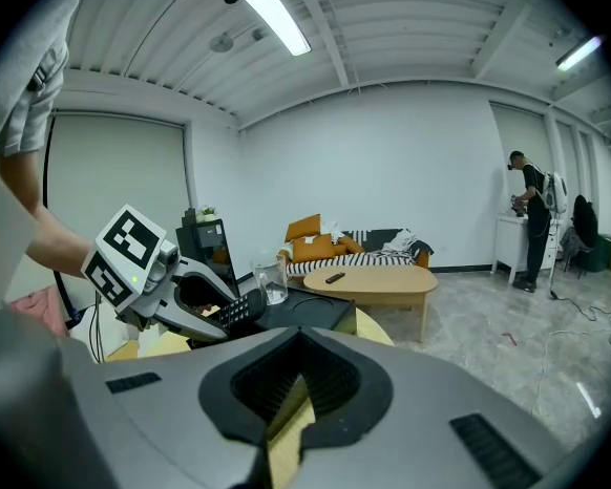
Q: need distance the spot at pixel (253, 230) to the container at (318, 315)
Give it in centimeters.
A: Approximately 275.0 centimeters.
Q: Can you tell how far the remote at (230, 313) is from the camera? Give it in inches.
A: About 7.8 inches.
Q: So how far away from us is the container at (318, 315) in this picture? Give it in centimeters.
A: 28.2 centimeters, roughly.
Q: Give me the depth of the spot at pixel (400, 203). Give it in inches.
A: Close to 76.4 inches.
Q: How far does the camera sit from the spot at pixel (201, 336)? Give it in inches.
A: The camera is 6.1 inches from the spot at pixel (201, 336).
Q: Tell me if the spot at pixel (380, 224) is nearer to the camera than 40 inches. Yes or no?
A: no
